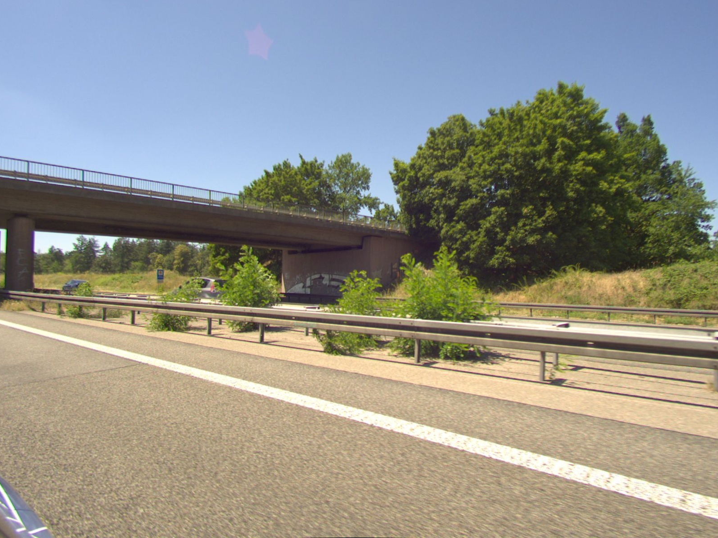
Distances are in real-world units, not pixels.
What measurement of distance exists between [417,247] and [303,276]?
39.6ft

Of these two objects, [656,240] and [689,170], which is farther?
[656,240]

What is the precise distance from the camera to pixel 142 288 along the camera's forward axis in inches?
2513

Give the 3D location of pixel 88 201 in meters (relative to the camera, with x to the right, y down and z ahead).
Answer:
(-15.05, -3.66, 24.83)

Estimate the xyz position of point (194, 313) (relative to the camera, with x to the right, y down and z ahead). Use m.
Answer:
(-3.97, 1.03, 10.81)

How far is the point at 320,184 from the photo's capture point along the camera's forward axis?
185 feet

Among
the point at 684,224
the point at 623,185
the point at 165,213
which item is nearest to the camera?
the point at 165,213

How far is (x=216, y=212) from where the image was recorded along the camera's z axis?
29.4 m

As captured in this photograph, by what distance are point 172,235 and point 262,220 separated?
9112mm

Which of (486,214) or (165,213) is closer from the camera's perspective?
(165,213)

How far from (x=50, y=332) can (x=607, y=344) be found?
42.6ft

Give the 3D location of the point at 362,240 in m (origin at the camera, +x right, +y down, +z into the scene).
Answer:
(0.30, -2.62, 41.69)

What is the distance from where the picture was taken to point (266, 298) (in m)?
12.3

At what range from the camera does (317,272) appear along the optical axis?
148 feet

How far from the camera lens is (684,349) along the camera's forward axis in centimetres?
500

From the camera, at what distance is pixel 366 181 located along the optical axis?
6054 cm

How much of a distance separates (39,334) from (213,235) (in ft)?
91.4

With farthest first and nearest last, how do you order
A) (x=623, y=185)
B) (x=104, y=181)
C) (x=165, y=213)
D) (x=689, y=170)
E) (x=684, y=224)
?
(x=684, y=224) → (x=689, y=170) → (x=623, y=185) → (x=165, y=213) → (x=104, y=181)

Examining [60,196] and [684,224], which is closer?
[60,196]

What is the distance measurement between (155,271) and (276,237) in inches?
1122

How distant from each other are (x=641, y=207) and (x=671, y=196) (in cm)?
316

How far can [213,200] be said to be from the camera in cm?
2964

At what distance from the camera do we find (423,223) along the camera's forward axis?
40.7 m
